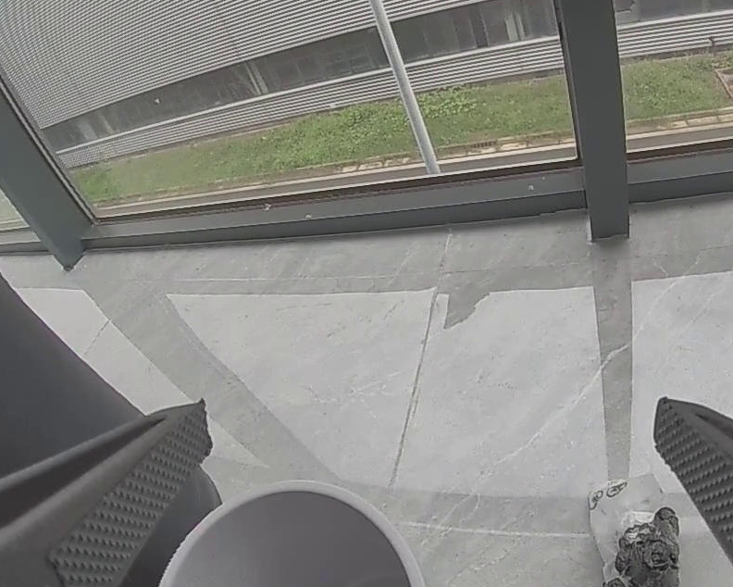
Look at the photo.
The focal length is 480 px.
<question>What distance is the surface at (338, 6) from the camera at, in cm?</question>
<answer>The surface at (338, 6) sits about 70.2 cm away.</answer>
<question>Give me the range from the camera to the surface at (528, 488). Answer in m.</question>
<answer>The camera is 0.557 m from the surface at (528, 488).</answer>
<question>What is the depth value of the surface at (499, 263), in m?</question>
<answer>That's 0.800 m.</answer>
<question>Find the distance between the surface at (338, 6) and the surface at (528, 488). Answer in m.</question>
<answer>My estimate is 0.766 m.</answer>
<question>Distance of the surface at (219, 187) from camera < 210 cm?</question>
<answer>yes</answer>
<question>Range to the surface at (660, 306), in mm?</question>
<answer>About 620 mm.</answer>
